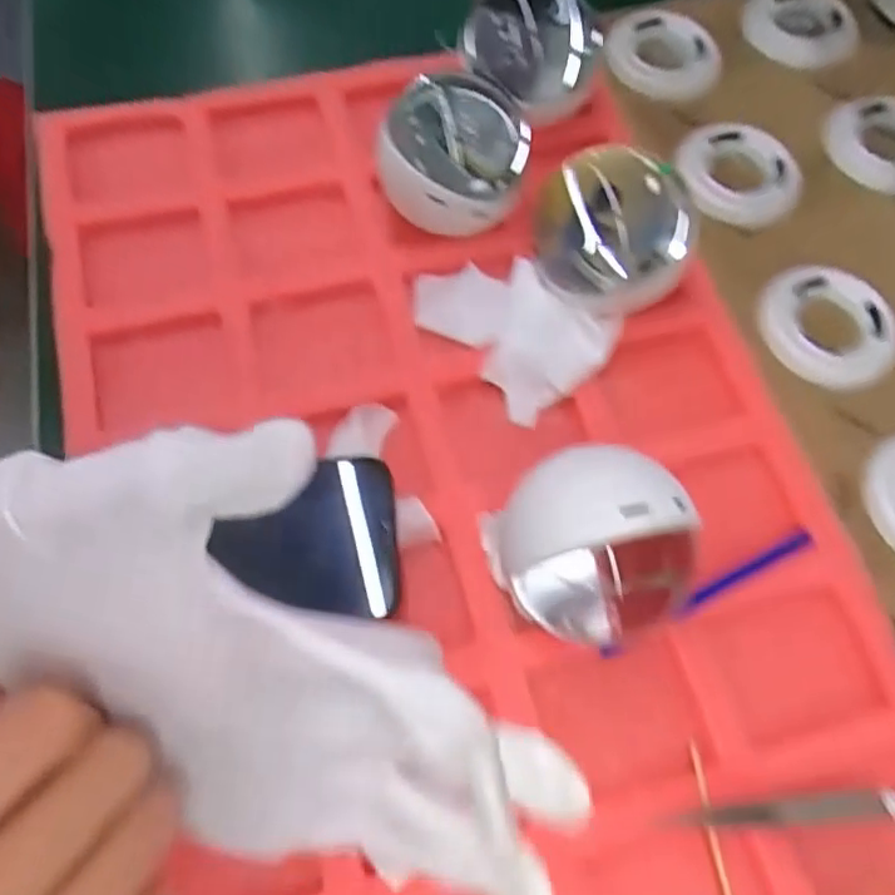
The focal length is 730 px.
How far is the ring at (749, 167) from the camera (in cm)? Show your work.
Endpoints: (677, 172), (801, 172)
Physical size ≈ 7.3 cm
Apparent size = 801 − 677 = 124 px
Depth = focal length × physical size / apparent size = 730 × 7.3 / 124 = 43.0 cm
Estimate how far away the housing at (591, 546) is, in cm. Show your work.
Endpoints: (481, 530), (699, 530)
Physical size ≈ 8.5 cm
Apparent size = 699 − 481 = 218 px
Depth = focal length × physical size / apparent size = 730 × 8.5 / 218 = 28.5 cm
